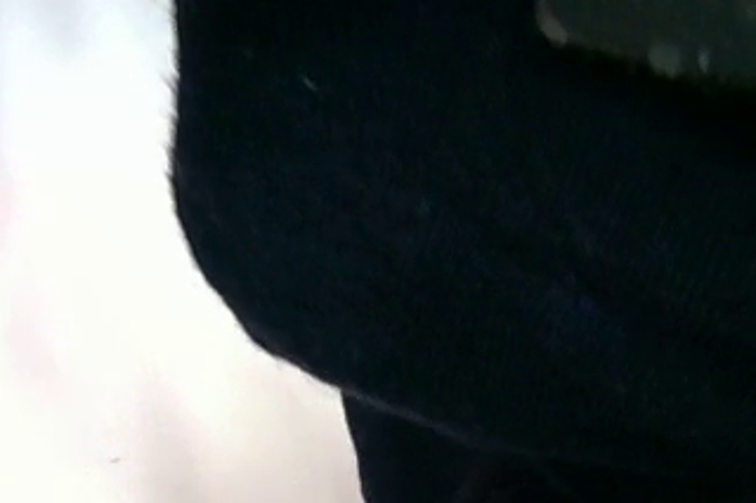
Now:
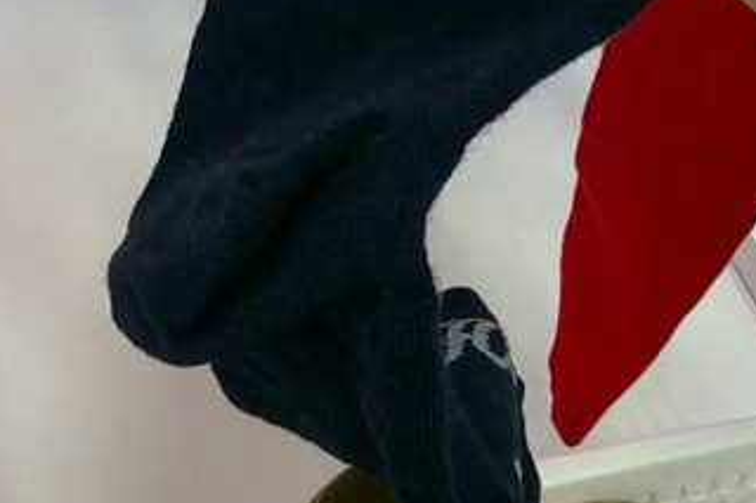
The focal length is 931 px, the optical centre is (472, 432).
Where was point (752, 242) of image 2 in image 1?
out of view
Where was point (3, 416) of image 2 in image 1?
out of view
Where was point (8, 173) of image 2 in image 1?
[41, 287]
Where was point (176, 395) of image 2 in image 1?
out of view
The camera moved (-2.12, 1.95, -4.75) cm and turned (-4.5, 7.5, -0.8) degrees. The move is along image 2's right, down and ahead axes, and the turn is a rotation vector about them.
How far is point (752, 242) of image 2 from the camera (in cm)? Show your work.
Match in image 1: out of view, so can't triangulate
Estimated depth ≈ 44.9 cm
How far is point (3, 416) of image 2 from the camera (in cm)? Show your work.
Match in image 1: out of view, so can't triangulate
Estimated depth ≈ 31.1 cm
